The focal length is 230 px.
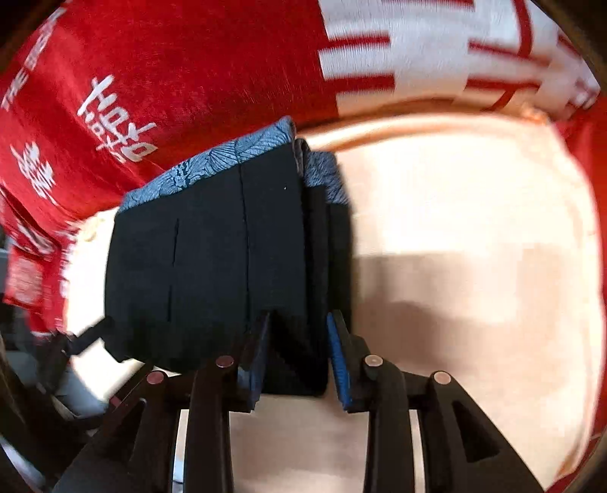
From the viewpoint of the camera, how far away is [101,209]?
38.0 centimetres

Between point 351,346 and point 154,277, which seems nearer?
point 351,346

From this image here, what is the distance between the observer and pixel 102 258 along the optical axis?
0.382 m

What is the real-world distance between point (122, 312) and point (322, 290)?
0.198m

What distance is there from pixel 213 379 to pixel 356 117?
23.1 centimetres

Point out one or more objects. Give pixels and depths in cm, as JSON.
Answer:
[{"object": "blue-grey printed strip", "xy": [213, 167], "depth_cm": 15.9}]

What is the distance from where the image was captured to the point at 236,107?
7.08 inches

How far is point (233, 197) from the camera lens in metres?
0.148

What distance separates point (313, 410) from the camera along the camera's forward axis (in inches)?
6.55

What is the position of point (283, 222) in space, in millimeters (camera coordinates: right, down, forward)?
(-8, -21, 134)

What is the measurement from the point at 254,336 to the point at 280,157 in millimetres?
106

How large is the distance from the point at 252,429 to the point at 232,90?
0.312 metres

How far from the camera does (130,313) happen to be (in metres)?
0.175

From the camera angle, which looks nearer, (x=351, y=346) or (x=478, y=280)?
(x=351, y=346)

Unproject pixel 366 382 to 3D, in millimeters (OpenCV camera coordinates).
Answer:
(24, 42, 69)

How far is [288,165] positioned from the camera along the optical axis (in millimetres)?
135

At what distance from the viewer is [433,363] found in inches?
5.78
